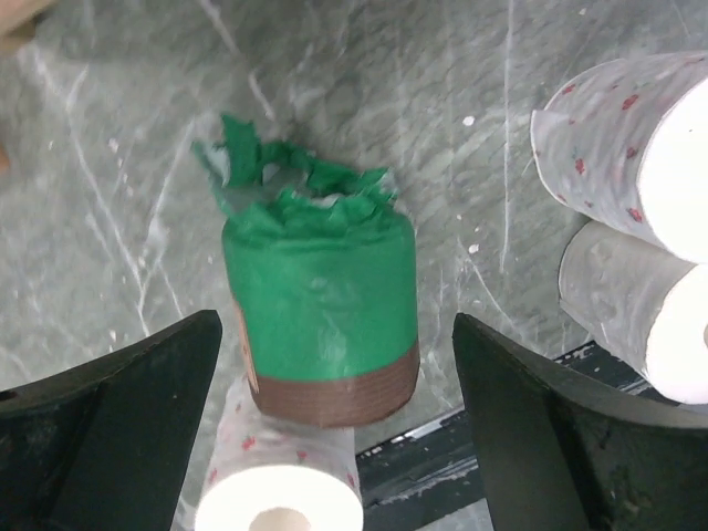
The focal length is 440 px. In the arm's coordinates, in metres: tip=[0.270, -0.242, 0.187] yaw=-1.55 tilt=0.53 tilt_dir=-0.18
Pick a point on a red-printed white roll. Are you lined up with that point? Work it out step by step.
Red-printed white roll: at (621, 137)
Where the gripper would land: (340, 255)
Gap right in the image ≈ 0.145 m
Gap up in the image ≈ 0.055 m
Image right, in the arm's axes = (cos(yaw), sin(yaw)) = (cos(-1.55), sin(-1.55)) = (0.021, -1.000)
Image up, in the arm's axes = (-sin(yaw), cos(yaw)) = (1.000, 0.021)
Move = gap right * image right + gap up * image up = 0.145 * (0.021, -1.000) + 0.055 * (1.000, 0.021) = (0.058, -0.144) m
Goal = tip + move = (0.270, -0.242) + (0.058, -0.144) = (0.328, -0.386) m
Length of the move = sqrt(0.058^2 + (-0.144)^2) = 0.155 m
Lined up (within 0.02 m)? 0.155 >= 0.02, so no
